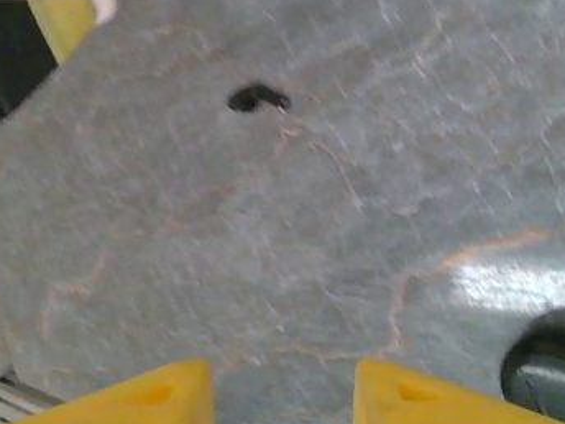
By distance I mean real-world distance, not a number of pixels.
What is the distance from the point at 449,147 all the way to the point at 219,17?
0.14m

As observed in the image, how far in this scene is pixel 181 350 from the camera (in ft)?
1.54

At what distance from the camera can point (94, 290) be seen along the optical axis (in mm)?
523

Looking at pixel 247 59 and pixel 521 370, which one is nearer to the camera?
pixel 521 370

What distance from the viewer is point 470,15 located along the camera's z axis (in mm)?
249

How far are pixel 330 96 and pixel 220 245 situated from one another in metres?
0.14

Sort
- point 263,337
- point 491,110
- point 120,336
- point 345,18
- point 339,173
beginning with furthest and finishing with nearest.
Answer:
point 120,336 → point 263,337 → point 339,173 → point 345,18 → point 491,110

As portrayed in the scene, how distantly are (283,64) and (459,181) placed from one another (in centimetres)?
10.5

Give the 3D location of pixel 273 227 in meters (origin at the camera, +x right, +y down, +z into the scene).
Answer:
(-0.005, 0.008, 0.364)

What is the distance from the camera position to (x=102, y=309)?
0.53 m

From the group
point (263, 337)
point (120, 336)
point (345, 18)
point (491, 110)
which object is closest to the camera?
point (491, 110)

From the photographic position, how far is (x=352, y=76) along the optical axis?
295 millimetres

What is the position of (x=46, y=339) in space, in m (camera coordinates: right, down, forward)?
(-0.221, 0.118, 0.615)

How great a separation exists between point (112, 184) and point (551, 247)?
0.30m

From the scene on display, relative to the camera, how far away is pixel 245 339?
41.7 cm

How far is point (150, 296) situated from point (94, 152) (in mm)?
112

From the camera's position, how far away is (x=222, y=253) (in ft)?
1.32

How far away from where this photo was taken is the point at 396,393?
8.1 centimetres

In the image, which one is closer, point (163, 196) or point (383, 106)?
point (383, 106)

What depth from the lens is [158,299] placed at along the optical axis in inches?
18.34

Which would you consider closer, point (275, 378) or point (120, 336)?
point (275, 378)

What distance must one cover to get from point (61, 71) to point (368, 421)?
423 millimetres

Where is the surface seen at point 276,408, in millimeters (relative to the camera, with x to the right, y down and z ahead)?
(-4, 123, 421)
